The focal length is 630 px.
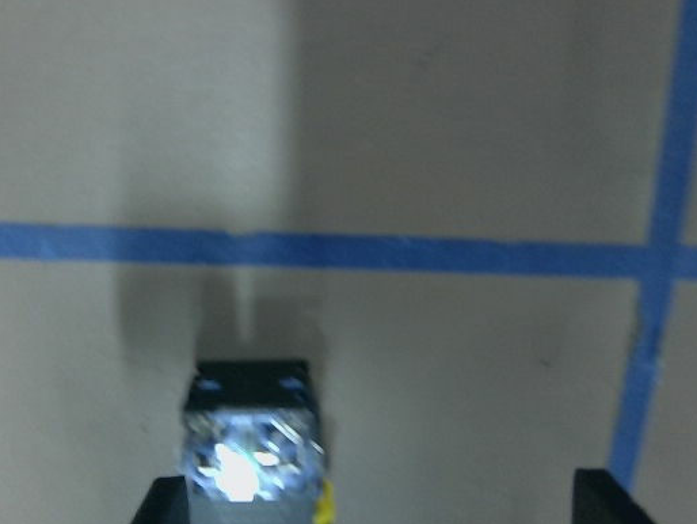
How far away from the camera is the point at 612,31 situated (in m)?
0.16

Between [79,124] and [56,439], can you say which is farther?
[56,439]

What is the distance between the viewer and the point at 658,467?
0.20 meters

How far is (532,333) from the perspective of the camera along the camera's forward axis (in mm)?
182

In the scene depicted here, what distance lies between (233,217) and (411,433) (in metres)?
0.08

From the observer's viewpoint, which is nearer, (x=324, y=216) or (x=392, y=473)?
(x=324, y=216)

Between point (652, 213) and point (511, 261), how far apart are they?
0.04 meters

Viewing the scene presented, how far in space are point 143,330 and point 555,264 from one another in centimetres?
11.7

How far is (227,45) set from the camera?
15.8 cm

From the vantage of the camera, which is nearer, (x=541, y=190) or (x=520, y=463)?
(x=541, y=190)

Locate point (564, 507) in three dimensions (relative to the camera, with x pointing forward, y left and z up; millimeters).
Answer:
(197, -67, -76)

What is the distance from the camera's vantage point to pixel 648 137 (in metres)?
0.17

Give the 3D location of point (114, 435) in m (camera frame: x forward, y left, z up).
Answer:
(0.183, 0.069, -0.051)

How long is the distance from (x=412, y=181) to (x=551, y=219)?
0.04m

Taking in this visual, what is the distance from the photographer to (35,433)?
0.594 feet

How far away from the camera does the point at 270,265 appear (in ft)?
0.57

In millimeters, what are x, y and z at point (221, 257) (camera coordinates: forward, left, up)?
(172, 35, 1)

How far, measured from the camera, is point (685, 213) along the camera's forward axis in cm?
17.4

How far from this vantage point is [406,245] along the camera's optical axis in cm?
17.4

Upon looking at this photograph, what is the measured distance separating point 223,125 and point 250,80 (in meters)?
0.01

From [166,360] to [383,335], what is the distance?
62 millimetres
